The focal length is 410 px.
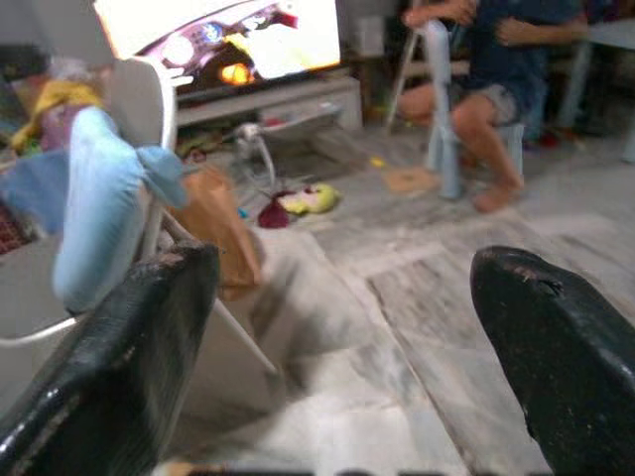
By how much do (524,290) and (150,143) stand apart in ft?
2.33

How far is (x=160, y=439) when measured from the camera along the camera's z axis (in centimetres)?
7.3

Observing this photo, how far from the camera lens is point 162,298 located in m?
0.07

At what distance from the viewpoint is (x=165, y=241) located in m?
0.71

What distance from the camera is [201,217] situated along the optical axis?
116.1 cm

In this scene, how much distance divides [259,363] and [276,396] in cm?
8.9

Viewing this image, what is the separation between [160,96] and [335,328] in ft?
2.46

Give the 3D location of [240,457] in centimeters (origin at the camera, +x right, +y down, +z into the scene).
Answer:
(-17.4, 47.5, 87.0)

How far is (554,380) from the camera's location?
7.0 cm

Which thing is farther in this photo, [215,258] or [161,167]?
[161,167]

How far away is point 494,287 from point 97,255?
2.137ft

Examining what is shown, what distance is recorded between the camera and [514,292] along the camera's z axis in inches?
3.16

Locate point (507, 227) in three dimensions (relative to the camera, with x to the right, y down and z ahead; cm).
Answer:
(66.2, -3.9, 143.1)

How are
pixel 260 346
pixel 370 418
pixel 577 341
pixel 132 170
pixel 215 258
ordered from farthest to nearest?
1. pixel 260 346
2. pixel 370 418
3. pixel 132 170
4. pixel 215 258
5. pixel 577 341

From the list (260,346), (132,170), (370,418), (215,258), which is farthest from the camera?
(260,346)

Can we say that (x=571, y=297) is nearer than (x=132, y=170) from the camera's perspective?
Yes

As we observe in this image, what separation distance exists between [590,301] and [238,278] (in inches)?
49.98

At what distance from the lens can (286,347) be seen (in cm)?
110.4

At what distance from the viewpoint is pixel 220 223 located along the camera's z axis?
1.19 metres

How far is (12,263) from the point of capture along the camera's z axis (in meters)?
0.86

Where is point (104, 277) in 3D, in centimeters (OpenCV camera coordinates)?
(-34.2, 6.1, 63.5)

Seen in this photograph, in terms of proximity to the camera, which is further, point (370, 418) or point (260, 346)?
point (260, 346)

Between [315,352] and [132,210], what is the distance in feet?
2.10
